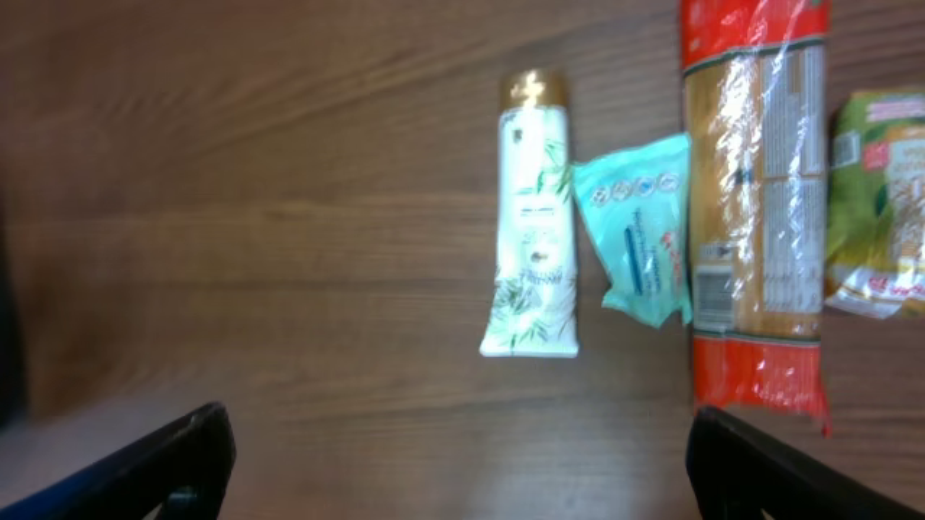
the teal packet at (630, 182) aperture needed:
6cm
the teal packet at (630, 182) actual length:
12cm
